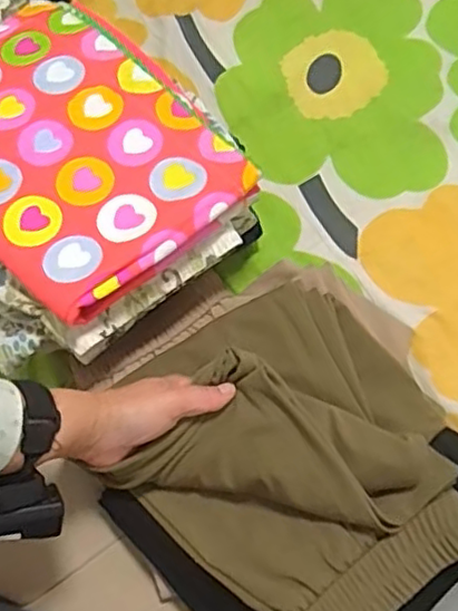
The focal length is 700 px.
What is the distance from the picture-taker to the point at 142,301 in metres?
0.574

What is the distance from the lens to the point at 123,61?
61.5cm

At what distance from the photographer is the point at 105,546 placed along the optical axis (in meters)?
0.576

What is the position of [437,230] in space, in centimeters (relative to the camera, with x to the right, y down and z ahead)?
(20.6, -7.5, 70.8)

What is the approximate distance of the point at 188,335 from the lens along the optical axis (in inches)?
24.59

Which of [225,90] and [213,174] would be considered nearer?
[213,174]

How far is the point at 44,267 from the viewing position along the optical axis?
52.9cm

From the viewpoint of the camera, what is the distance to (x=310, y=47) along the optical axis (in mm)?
787

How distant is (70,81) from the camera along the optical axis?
0.608m

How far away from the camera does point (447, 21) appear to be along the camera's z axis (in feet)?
2.625

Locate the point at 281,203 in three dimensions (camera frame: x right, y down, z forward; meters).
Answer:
(0.051, -0.101, 0.698)

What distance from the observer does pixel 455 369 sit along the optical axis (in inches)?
25.79

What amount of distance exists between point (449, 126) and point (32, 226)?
17.75 inches

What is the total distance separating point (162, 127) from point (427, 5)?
404 mm

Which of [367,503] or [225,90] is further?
[225,90]

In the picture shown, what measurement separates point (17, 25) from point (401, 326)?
46.0 centimetres

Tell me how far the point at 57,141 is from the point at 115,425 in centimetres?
25.0

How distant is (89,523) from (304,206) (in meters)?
0.366

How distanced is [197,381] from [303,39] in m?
0.454

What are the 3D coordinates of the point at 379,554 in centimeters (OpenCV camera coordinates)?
(11.7, 19.5, 55.0)
